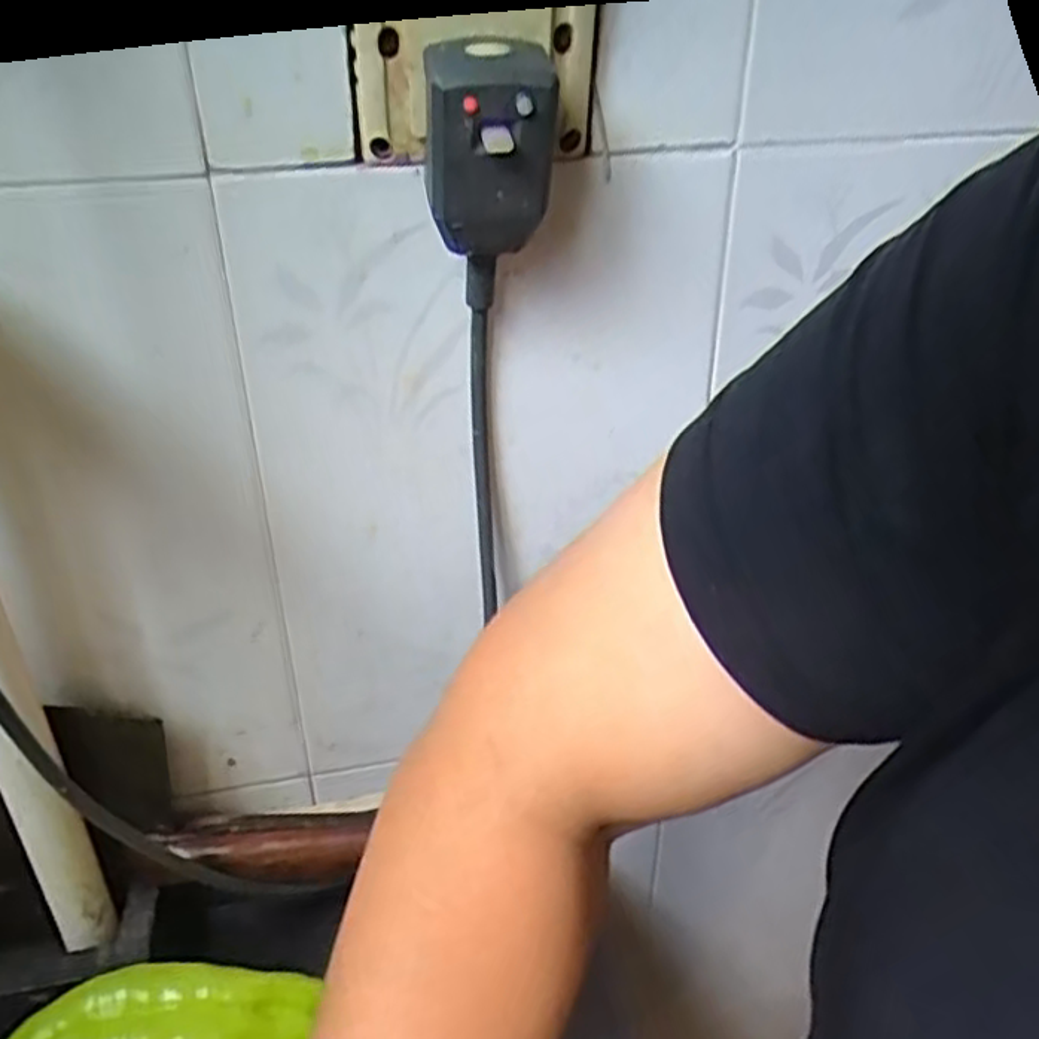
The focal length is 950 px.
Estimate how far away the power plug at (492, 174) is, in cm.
32.6
